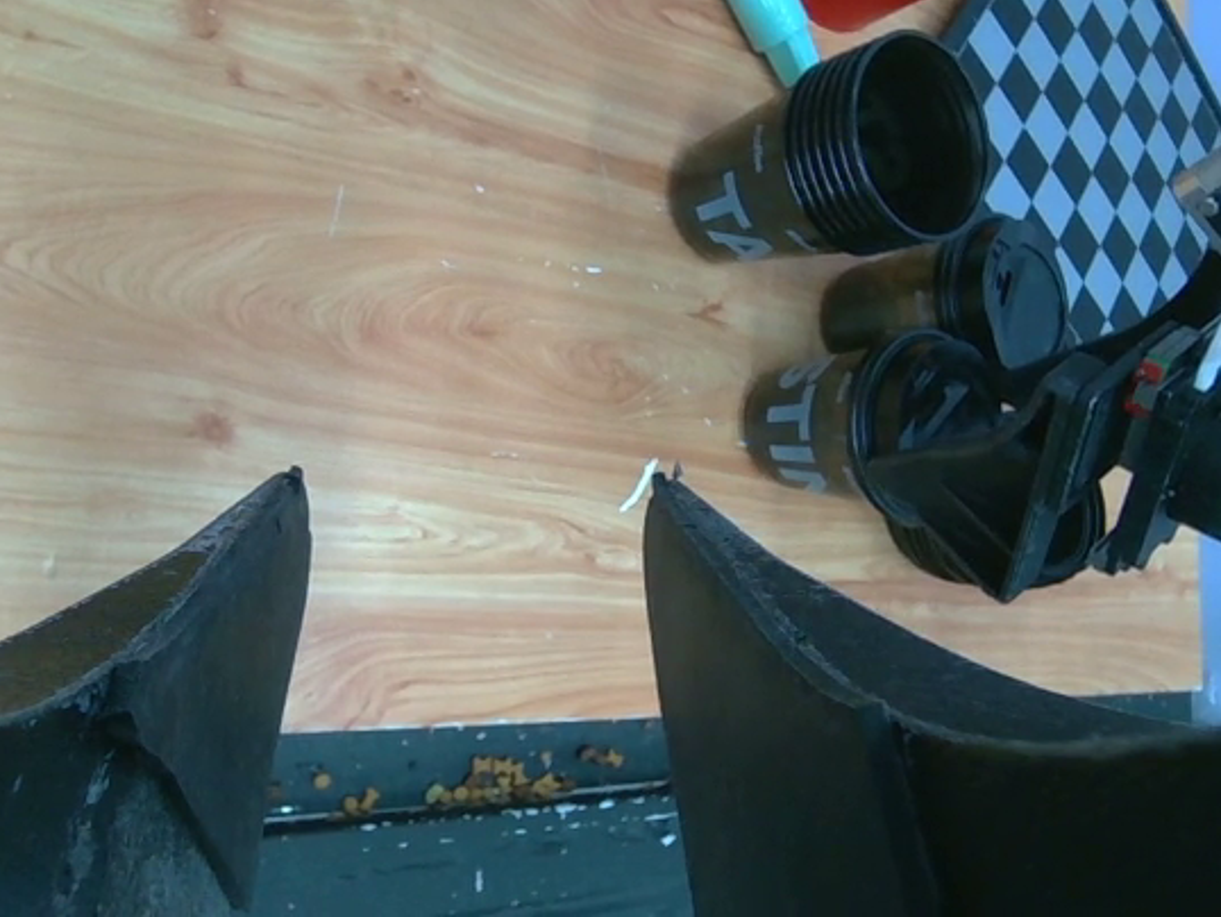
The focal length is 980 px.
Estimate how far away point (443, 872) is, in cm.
41.2
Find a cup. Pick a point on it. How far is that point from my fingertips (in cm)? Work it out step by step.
Where the fingertips would meet: pixel (475, 496), depth ≈ 14.9 cm
Cup: pixel (845, 169), depth ≈ 39.0 cm
Ahead = object depth - fingertip depth = 39.0 - 14.9 = 24.1 cm
Right of the fingertips ≈ 14.5 cm
Down from the fingertips ≈ -10.2 cm
Straight-line distance = sqrt(ahead^2 + right^2 + down^2) = sqrt(24.1^2 + 14.5^2 + (-10.2)^2) = 29.9 cm
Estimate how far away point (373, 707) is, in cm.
40.2
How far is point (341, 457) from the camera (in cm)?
40.4
